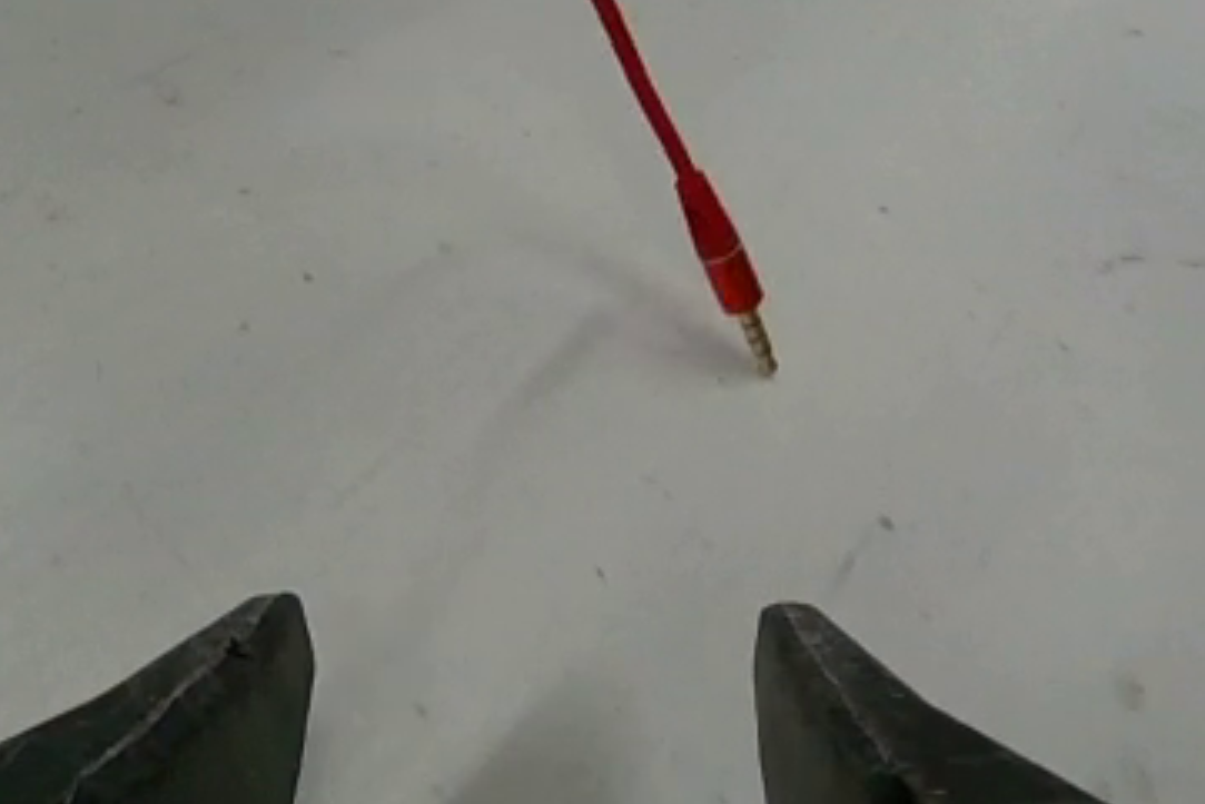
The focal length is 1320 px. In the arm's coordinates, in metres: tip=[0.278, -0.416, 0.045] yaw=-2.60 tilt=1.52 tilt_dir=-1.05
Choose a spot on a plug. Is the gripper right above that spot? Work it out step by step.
Plug: pixel (726, 288)
Where the gripper would land: (465, 717)
Offset right in the image ≈ 0.036 m
Offset up in the image ≈ 0.077 m
Image right, in the arm's axes = (cos(yaw), sin(yaw)) = (cos(-2.60), sin(-2.60)) = (-0.857, -0.516)
Image up, in the arm's axes = (-sin(yaw), cos(yaw)) = (0.516, -0.857)
Move = offset right * image right + offset up * image up = 0.036 * (-0.857, -0.516) + 0.077 * (0.516, -0.857) = (0.009, -0.085) m
New position = tip + move = (0.278, -0.416) + (0.009, -0.085) = (0.287, -0.501) m
Distance to move = sqrt(0.009^2 + (-0.085)^2) = 0.085 m
Lined up (within 0.02 m)? 0.085 >= 0.02, so no
